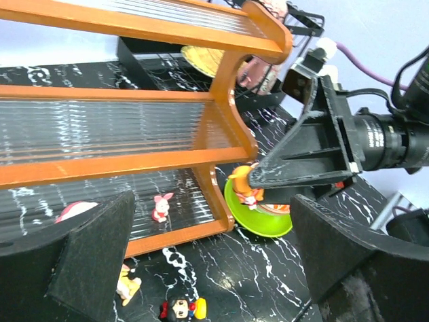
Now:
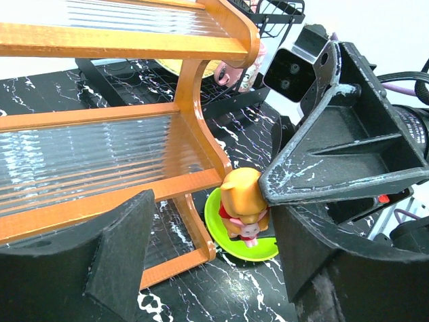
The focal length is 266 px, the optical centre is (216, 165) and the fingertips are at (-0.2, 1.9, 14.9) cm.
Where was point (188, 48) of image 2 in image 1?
[231, 42]
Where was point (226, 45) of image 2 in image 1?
[264, 44]
